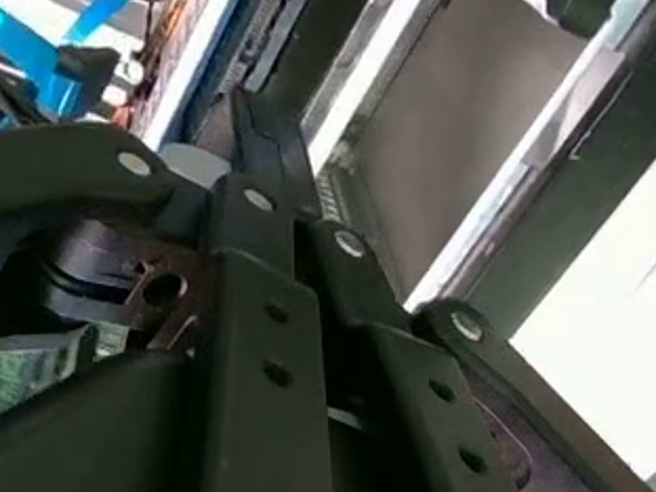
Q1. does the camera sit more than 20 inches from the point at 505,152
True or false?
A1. false

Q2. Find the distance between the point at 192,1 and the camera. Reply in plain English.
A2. It's about 9.5 inches away.

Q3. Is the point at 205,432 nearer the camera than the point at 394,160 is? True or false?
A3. true

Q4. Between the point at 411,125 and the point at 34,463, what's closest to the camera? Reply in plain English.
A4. Pretty sure it's the point at 34,463.

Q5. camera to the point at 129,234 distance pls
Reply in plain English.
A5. That's 4.5 inches.

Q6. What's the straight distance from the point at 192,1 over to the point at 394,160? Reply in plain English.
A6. They're about 4.5 inches apart.

